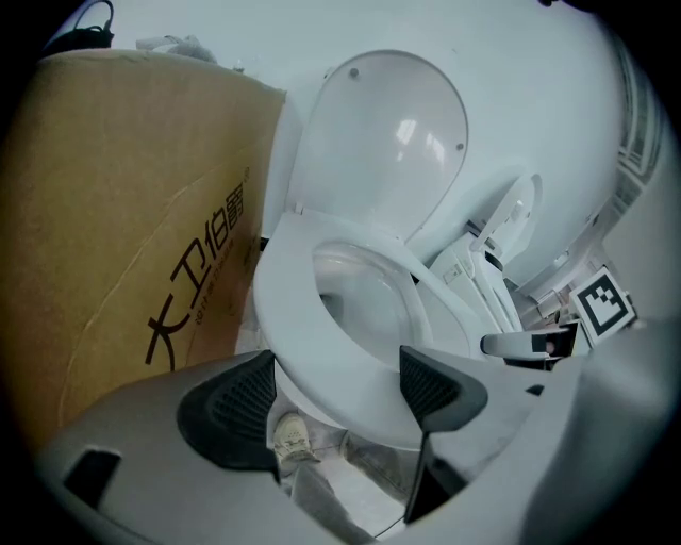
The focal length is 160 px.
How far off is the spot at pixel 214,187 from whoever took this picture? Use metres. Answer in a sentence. The z-distance from the camera to the spot at pixel 214,187 is 0.181 m.
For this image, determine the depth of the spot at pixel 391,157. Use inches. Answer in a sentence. Along the camera's viewing axis, the spot at pixel 391,157 is 11.1 in out.
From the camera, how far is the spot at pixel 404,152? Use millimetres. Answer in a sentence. The distance from the camera to the spot at pixel 404,152 is 275 mm.
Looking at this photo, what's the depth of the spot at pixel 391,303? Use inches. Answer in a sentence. From the lens, the spot at pixel 391,303 is about 15.9 in away.
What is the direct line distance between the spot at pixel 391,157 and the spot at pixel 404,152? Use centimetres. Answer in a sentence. Going straight from the spot at pixel 391,157 to the spot at pixel 404,152 covers 3.2 cm.
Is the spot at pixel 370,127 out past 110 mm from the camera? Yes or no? Yes
